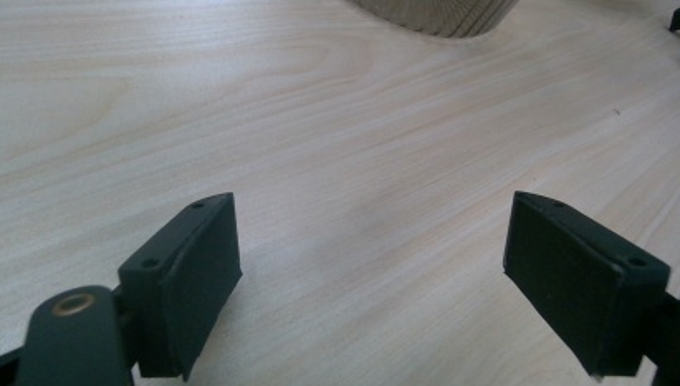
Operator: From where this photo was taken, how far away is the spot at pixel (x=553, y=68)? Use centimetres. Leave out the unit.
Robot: 26.6
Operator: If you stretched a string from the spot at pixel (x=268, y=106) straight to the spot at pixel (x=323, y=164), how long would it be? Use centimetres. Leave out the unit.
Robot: 3.6
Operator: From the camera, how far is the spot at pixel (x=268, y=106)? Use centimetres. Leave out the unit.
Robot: 15.7
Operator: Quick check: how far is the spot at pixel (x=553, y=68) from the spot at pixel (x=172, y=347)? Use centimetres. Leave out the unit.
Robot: 30.1
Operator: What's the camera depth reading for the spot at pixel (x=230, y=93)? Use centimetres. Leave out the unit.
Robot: 15.4
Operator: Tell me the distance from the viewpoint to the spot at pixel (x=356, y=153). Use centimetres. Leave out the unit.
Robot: 16.1
